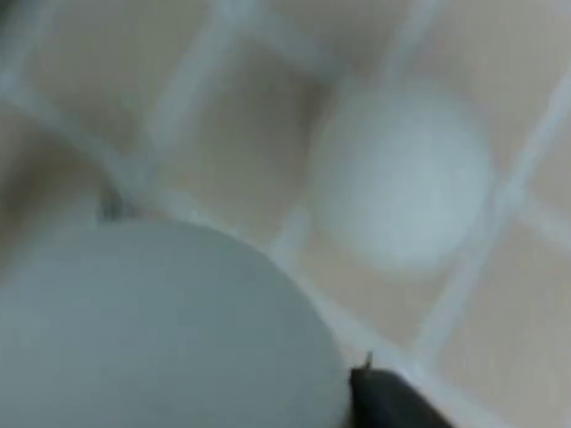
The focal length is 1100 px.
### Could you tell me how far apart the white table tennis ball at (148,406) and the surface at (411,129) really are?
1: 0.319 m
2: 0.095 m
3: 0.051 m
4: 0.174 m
4

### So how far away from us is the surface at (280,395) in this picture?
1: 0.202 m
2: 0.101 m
2

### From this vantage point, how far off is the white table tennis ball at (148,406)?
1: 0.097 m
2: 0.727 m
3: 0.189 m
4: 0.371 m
1

